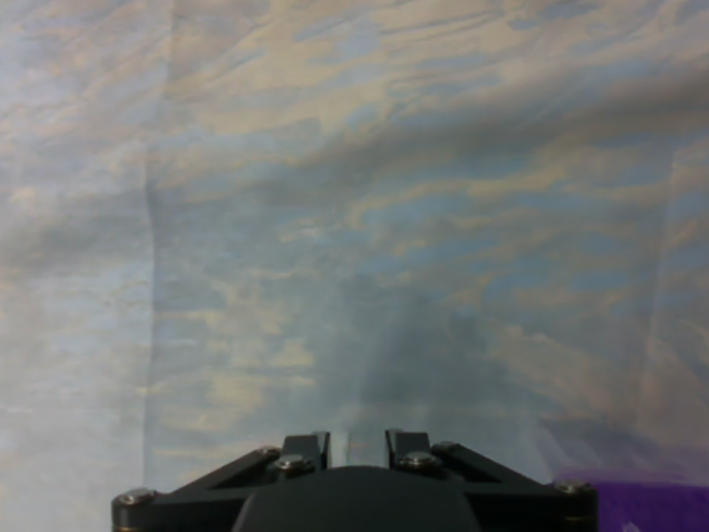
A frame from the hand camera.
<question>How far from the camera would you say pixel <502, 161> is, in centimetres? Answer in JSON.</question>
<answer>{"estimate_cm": 26.6}</answer>
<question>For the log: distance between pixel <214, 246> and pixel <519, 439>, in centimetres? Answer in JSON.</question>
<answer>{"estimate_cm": 15.1}</answer>
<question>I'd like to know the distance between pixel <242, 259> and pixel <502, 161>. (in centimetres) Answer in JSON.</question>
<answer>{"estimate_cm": 11.3}</answer>
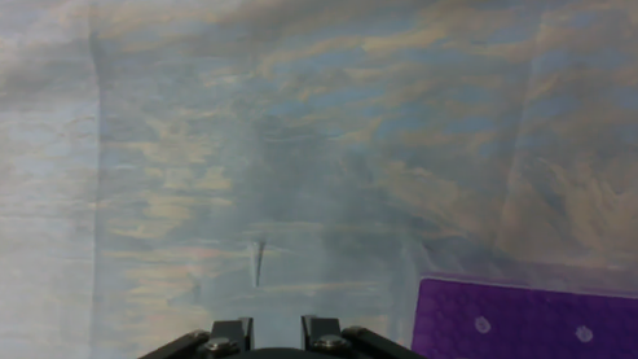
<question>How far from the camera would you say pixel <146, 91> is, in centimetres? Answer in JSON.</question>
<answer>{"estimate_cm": 28.3}</answer>
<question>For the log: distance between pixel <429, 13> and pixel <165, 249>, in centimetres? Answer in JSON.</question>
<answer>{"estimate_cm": 17.6}</answer>
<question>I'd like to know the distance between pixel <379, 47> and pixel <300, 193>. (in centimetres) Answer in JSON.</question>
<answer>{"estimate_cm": 8.1}</answer>
